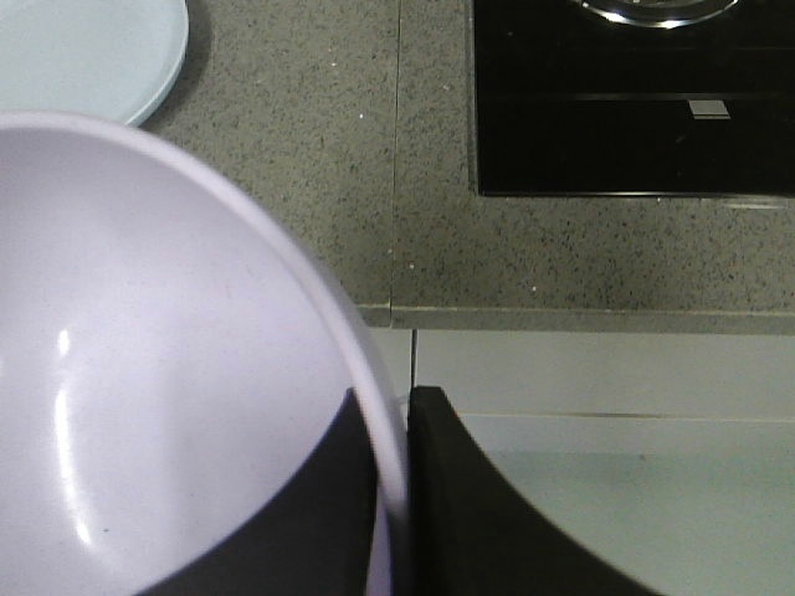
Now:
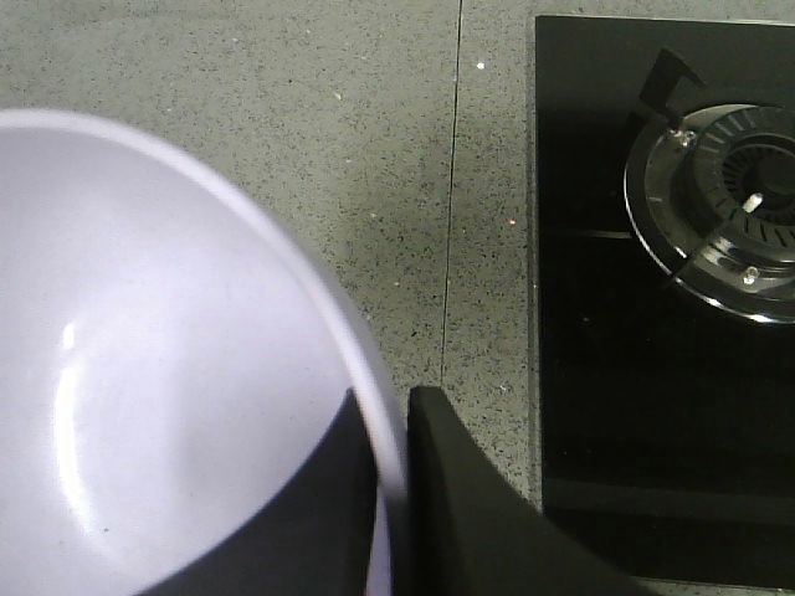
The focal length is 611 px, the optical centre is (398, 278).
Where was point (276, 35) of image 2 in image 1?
out of view
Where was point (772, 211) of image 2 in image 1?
out of view
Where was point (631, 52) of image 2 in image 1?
out of view
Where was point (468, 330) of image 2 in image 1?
[417, 51]
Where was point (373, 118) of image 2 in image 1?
out of view
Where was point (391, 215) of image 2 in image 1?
out of view
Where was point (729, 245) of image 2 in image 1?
out of view
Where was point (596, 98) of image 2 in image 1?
out of view
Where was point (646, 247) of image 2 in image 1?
out of view
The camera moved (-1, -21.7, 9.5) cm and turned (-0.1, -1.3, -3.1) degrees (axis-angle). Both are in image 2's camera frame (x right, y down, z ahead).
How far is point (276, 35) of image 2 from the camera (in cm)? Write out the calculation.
Same point in image 1: out of view, so can't triangulate
Depth ~ 51.4 cm
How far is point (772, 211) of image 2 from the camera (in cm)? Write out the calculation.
Same point in image 1: out of view, so can't triangulate
Depth ~ 39.7 cm
